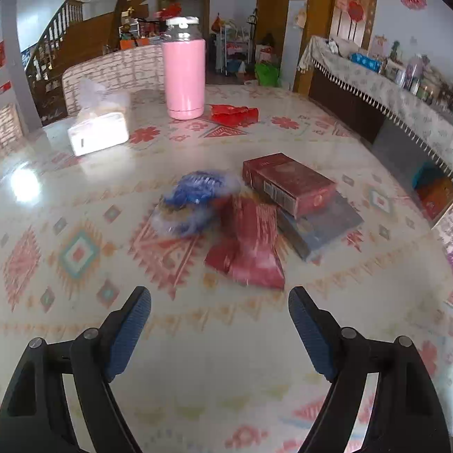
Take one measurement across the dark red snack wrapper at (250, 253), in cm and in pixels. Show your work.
True size ≈ 6.6 cm
Opposite edges: (241, 282), (267, 204)
Apparent size = √((267 - 241)² + (282 - 204)²) = 82 px
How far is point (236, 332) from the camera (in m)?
0.146
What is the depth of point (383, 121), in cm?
83.8
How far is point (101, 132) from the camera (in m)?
0.258
